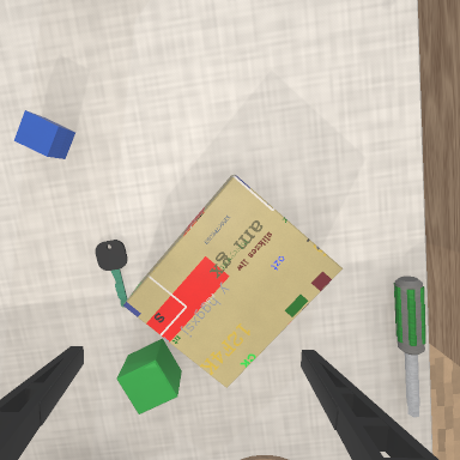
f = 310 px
What's the hand-relative offset to the key at 114,264?
a: 68 mm to the right, then 11 mm up, then 119 mm forward b: 68 mm to the left, then 11 mm up, then 119 mm forward
b
Need the left-right offset of the block at 44,135 wrt the fingertips.
a: 105 mm to the right b: 105 mm to the left
b
The cube at 150,376 left of the gripper?
a: No b: Yes
b
Lateral shift needed to align the end effector with the screwdriver at 411,333?
a: 165 mm to the right b: 165 mm to the left
a
Where does the box at 231,282 sit, left or right, with respect to the gripper?
a: left b: right
b
In the direction the gripper is pointing, how far off is the box at 231,282?
a: 73 mm b: 522 mm c: 271 mm d: 140 mm
a
